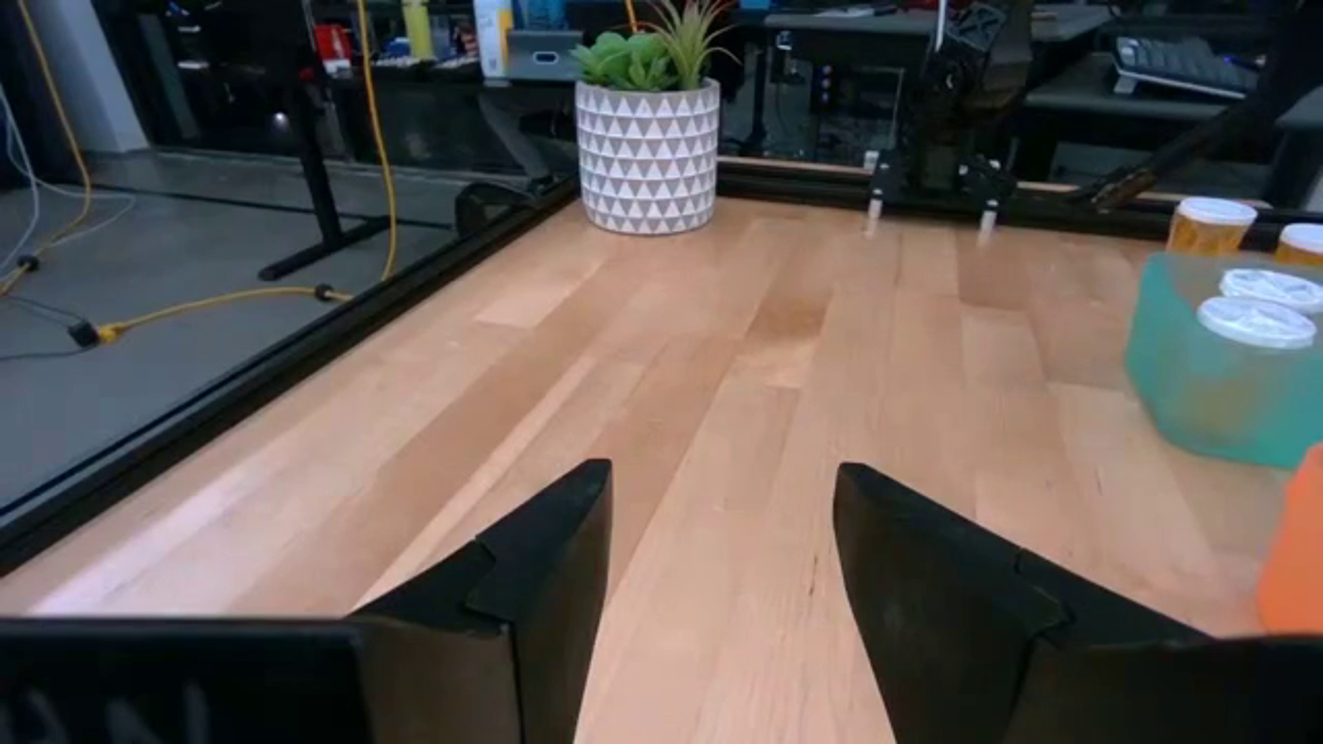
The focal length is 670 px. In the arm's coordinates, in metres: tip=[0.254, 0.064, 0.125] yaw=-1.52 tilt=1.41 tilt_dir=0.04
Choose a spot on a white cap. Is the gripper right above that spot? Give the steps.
White cap: at (1262, 323)
Going straight down, the gripper lands: below the picture
Offset right in the picture ≈ 0.280 m
Offset up in the picture ≈ 0.206 m
Picture right, in the arm's axes = (cos(yaw), sin(yaw)) = (cos(-1.52), sin(-1.52)) = (0.051, -0.999)
Picture up, in the arm's axes = (-sin(yaw), cos(yaw)) = (0.999, 0.051)
Move = offset right × picture right + offset up × picture up = 0.280 × (0.051, -0.999) + 0.206 × (0.999, 0.051) = (0.220, -0.269) m
New position = tip + move = (0.254, 0.064) + (0.220, -0.269) = (0.474, -0.205) m
Distance to move = √(0.220² + (-0.269)²) = 0.348 m
Lined up (within 0.02 m)? 0.348 ≥ 0.02, so no
